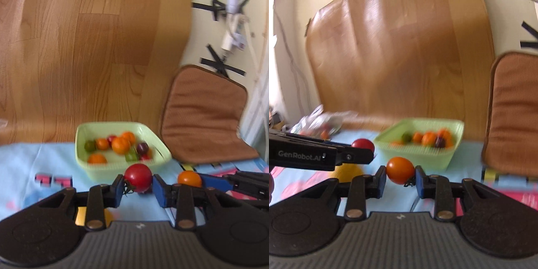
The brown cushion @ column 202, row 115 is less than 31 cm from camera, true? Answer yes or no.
No

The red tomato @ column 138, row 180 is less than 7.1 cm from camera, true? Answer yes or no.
No

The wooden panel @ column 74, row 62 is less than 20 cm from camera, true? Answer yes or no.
No

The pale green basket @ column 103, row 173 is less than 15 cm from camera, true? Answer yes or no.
No

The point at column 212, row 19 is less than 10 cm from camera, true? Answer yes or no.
No

